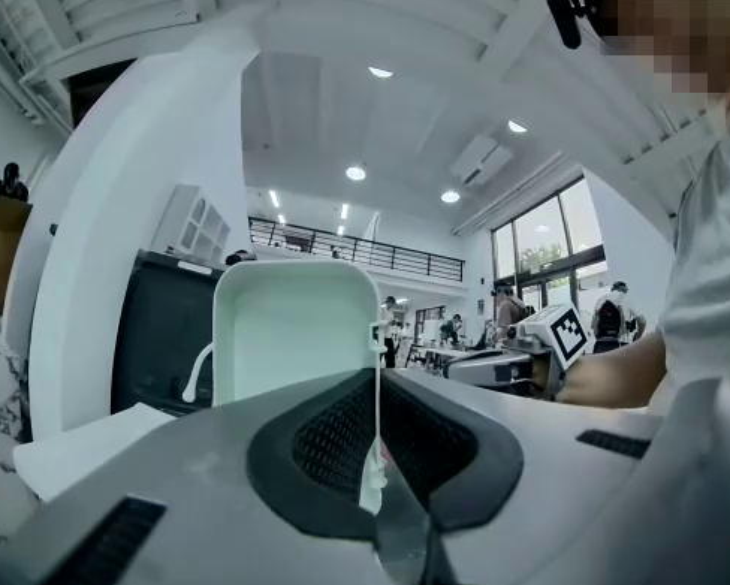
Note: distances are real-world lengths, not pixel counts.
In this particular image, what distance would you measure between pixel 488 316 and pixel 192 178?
7.337 metres

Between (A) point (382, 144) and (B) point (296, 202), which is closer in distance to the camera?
(A) point (382, 144)

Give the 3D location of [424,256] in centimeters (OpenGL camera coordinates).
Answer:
(197.8, 117.7, -732.7)

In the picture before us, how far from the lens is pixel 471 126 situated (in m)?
4.082

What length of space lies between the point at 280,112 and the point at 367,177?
306.5 centimetres

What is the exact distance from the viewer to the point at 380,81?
3.528m

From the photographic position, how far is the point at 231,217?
9.713 feet

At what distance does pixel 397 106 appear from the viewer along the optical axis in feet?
13.398

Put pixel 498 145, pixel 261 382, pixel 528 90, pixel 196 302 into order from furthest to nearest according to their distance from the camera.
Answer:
pixel 498 145
pixel 528 90
pixel 196 302
pixel 261 382

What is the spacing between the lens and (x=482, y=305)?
652.7cm

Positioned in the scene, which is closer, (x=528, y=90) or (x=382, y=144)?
(x=528, y=90)

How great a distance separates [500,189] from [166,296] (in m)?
7.003

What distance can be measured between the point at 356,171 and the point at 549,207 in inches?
211.32

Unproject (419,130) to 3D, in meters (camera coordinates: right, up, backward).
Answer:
(1.339, 3.918, -4.578)

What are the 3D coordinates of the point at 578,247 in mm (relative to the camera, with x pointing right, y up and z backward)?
(4616, 816, -3719)

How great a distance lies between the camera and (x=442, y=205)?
6865mm

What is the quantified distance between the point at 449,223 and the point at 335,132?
15.828ft

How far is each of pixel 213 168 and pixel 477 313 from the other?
7270 mm

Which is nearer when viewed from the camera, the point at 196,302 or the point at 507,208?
the point at 196,302

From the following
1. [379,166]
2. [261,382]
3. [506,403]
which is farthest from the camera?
[379,166]

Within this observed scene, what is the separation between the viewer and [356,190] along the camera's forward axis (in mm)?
6771

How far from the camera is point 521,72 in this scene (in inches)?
31.58

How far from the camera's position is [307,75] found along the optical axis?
3.571 meters
